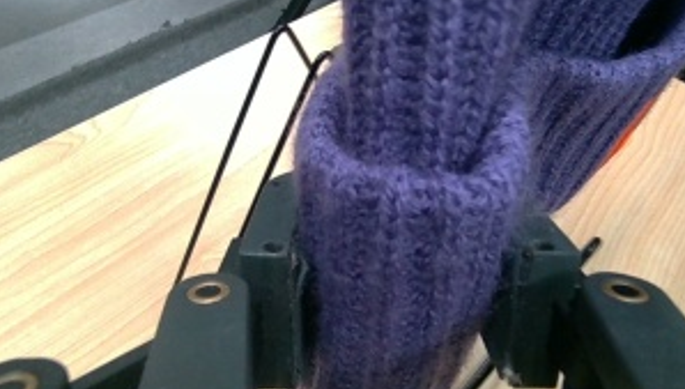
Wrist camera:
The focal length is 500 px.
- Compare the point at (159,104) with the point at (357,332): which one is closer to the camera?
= point at (357,332)
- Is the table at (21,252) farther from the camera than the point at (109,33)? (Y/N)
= N.
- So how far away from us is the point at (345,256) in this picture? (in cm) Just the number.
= 7.4
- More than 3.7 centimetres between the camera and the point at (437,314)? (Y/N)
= Y.
